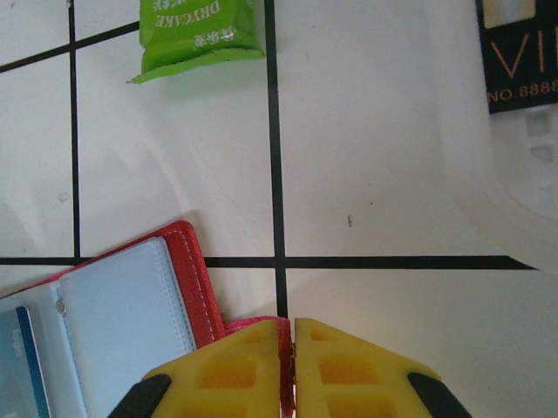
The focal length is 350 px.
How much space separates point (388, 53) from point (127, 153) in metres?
0.108

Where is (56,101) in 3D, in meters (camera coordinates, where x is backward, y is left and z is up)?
(-0.162, 0.106, 0.053)

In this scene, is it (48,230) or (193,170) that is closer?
(193,170)

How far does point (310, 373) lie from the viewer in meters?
0.064

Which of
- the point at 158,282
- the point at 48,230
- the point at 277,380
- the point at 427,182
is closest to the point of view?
the point at 277,380

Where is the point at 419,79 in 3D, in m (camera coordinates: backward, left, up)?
(-0.103, -0.043, 0.040)

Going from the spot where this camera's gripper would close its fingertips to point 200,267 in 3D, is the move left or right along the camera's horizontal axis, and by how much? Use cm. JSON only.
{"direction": "left", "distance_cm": 3.0}

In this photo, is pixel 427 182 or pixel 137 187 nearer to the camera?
pixel 427 182

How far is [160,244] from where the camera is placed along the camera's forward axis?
0.430 feet

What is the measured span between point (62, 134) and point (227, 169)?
0.092m

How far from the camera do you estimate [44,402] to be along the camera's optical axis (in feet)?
0.496

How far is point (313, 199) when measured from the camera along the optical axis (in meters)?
0.115

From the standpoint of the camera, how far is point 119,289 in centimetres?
13.4

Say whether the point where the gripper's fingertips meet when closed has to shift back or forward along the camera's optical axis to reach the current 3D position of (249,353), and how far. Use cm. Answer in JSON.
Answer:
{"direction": "back", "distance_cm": 2.1}

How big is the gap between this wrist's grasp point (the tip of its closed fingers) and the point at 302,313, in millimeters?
24

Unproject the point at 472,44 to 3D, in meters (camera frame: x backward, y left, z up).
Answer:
(-0.089, -0.051, 0.044)

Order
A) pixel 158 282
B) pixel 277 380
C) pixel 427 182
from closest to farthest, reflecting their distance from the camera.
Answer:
pixel 277 380
pixel 427 182
pixel 158 282

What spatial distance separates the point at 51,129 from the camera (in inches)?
6.42

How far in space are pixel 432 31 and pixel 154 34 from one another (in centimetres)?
9.3

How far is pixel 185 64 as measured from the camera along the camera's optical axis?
12.4 cm

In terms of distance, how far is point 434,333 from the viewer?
101 millimetres

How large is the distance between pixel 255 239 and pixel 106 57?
107 mm

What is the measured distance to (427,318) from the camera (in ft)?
0.334

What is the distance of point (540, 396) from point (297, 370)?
0.075 m

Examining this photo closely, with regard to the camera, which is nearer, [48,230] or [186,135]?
[186,135]

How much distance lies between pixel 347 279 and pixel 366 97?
5.8 cm

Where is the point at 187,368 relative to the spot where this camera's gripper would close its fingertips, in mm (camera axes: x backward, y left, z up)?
(27, 20, 4)
